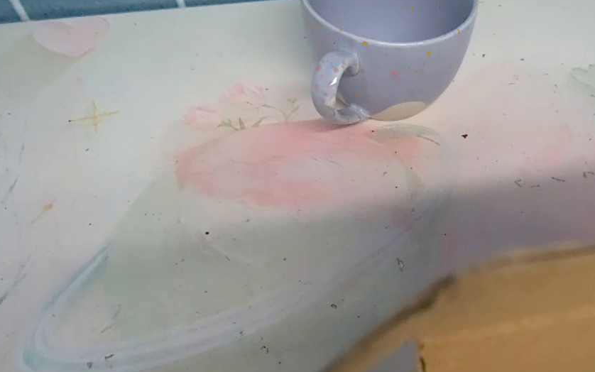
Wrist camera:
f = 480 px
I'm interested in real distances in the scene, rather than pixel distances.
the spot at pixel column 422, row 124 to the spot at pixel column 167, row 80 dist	19.6 cm
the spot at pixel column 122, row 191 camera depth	34.9 cm
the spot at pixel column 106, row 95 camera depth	40.8 cm
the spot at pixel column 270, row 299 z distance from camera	28.5 cm
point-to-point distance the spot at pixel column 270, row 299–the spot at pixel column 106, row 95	20.8 cm
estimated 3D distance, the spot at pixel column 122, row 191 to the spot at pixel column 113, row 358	10.8 cm
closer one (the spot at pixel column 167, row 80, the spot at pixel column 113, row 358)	The spot at pixel column 113, row 358
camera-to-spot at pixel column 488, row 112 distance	36.5 cm
